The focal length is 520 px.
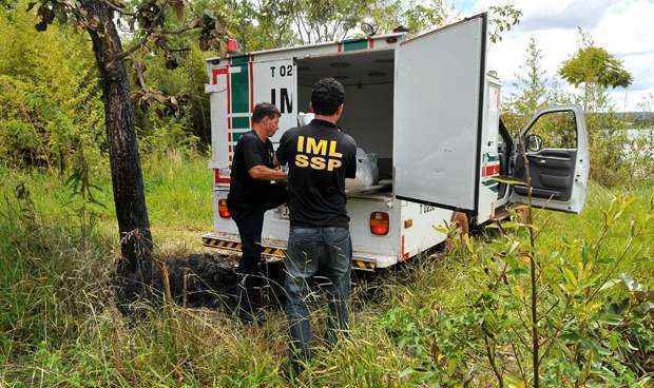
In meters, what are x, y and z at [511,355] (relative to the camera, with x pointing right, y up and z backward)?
(1.02, -0.90, -2.87)

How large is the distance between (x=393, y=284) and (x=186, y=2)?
2853mm

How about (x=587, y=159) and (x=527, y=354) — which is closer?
(x=527, y=354)

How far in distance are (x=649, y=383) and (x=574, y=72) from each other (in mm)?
10059

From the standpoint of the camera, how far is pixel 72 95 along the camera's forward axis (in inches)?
372

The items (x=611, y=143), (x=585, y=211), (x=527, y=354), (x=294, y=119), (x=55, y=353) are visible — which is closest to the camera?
(x=527, y=354)

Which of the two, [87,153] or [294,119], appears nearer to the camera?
[294,119]

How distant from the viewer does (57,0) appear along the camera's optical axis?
267cm

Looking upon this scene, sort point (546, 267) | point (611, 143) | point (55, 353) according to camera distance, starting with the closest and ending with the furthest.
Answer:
point (546, 267) < point (55, 353) < point (611, 143)

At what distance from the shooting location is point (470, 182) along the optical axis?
11.8ft

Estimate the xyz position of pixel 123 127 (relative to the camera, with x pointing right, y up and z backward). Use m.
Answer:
(-1.62, 0.53, -4.12)

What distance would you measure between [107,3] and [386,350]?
268 cm

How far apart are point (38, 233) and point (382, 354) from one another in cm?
283

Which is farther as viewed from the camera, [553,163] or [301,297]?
[553,163]

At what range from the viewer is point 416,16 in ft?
42.3

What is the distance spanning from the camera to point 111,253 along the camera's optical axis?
4.30 m

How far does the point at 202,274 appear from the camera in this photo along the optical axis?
501 centimetres

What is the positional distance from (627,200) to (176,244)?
17.3 ft

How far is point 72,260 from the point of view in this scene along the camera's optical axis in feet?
12.0

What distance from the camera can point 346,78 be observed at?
24.7 feet

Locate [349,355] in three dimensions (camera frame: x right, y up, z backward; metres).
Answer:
(0.12, -0.86, -2.75)

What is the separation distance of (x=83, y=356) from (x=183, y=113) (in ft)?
5.28

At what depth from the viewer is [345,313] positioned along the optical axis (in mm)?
3277
